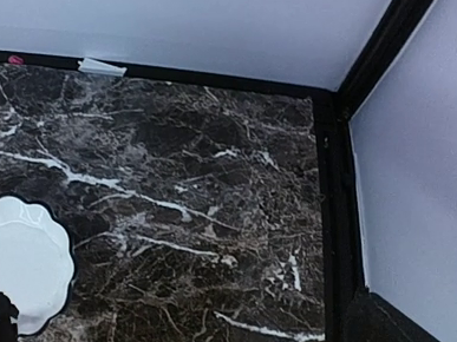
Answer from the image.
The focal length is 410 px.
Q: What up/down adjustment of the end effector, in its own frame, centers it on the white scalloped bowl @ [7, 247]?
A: Down 187 mm.
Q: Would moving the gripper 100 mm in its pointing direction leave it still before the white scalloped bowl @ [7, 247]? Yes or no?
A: Yes.
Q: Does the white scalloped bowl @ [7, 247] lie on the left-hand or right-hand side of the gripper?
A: Left.
